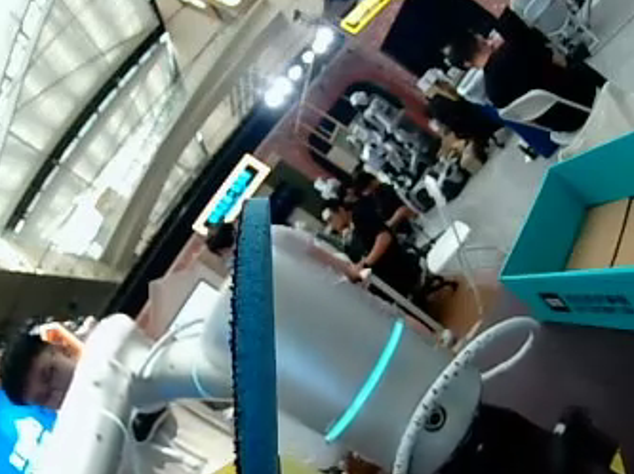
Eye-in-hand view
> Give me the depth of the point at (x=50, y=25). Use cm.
363.9
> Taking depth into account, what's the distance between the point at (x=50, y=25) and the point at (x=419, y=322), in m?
5.149
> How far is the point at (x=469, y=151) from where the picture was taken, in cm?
444.2
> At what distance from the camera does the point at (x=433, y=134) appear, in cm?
490.3
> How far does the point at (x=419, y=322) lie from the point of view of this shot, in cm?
252.2
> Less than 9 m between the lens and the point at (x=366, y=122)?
Yep
